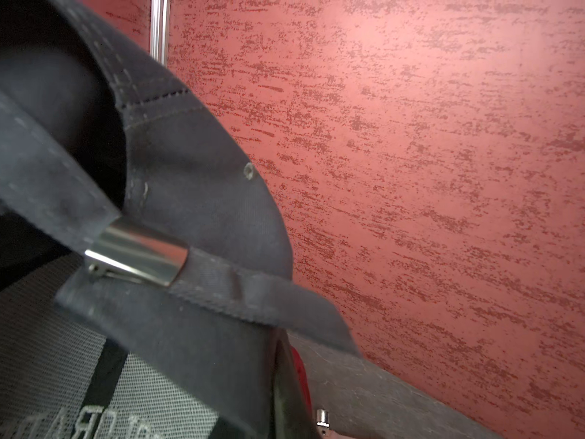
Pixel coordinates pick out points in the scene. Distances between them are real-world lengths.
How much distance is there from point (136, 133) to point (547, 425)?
2.256 feet

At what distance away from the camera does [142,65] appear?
0.063 meters

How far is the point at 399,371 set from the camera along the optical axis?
1.775ft

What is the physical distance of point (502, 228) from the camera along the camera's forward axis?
42.1 cm

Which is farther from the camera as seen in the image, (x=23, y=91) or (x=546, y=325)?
(x=546, y=325)

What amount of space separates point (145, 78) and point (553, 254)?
0.547m

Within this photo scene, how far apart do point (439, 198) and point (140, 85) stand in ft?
1.566

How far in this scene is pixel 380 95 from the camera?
444mm

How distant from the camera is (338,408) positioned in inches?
17.45

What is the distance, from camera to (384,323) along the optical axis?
1.746 feet

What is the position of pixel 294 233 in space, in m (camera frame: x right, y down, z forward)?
(0.001, 0.030, 0.575)

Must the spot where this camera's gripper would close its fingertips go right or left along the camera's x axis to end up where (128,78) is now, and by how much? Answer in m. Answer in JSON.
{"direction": "left", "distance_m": 0.033}

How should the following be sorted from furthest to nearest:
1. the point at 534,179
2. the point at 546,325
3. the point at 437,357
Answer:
the point at 437,357 > the point at 546,325 > the point at 534,179

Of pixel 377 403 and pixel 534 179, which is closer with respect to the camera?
pixel 534 179

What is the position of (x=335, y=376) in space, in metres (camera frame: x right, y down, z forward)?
(0.080, 0.286, 0.500)

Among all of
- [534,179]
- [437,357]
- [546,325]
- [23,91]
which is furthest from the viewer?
[437,357]

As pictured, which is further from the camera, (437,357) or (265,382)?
(437,357)

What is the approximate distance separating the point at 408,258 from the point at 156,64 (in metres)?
0.501

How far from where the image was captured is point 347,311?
0.560 meters

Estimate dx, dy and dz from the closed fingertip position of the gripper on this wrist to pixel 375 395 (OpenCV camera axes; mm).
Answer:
(162, 259, 393)

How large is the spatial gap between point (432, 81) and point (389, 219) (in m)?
0.219

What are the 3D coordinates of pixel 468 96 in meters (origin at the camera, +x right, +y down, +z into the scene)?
(0.261, -0.173, 0.401)

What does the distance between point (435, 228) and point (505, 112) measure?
18.1cm

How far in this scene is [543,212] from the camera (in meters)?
0.399

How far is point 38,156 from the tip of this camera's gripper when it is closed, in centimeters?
9.1

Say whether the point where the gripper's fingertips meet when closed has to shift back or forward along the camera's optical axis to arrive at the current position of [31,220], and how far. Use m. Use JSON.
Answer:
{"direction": "back", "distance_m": 0.049}

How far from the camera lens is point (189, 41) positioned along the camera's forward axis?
58.7 centimetres
